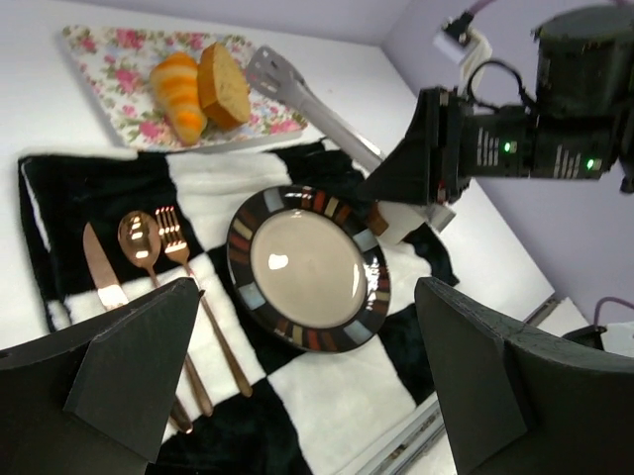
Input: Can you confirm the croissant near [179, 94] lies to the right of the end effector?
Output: no
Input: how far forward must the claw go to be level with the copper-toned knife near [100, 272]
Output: Still 12.2 centimetres.
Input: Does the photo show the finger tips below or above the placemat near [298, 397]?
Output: The finger tips appear above the placemat near [298, 397] in the photo.
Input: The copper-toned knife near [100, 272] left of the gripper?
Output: yes
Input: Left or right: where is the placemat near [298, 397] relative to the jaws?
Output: It's left for the placemat near [298, 397].
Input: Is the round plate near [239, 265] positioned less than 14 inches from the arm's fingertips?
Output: yes
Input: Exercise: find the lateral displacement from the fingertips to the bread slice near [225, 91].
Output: It comes to 11.7 centimetres to the left.
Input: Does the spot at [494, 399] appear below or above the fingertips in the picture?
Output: The spot at [494, 399] appears below the fingertips in the picture.
